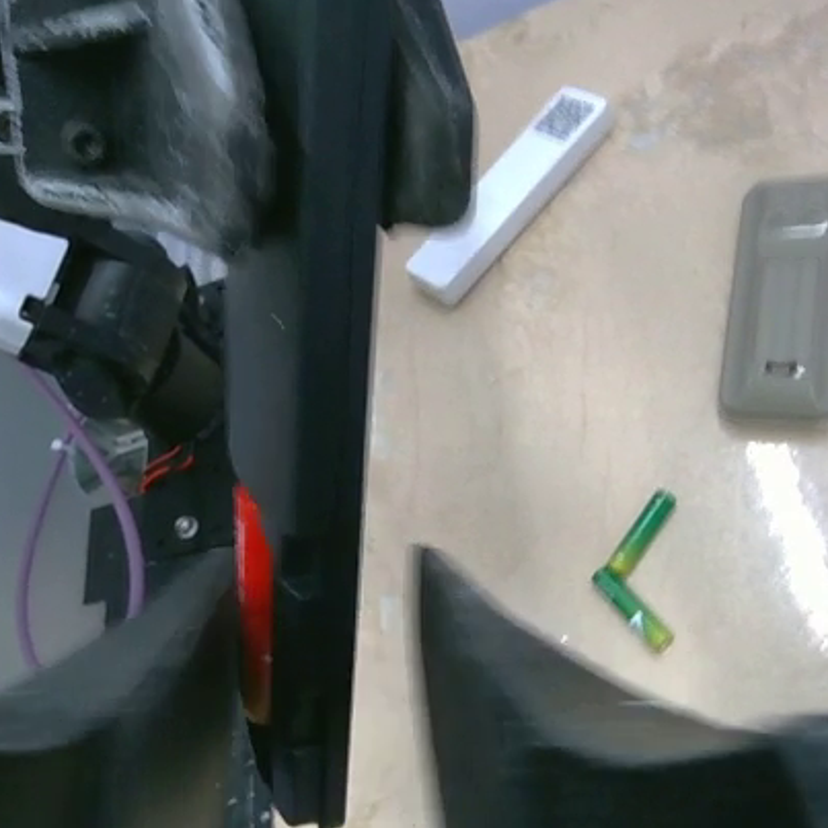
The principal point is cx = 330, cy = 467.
[request] Please state where the remote control is relative to the camera as three numbers (x, y, z) in m, using axes x right, y forward, z up.
[reply] (-0.001, 0.087, 0.010)
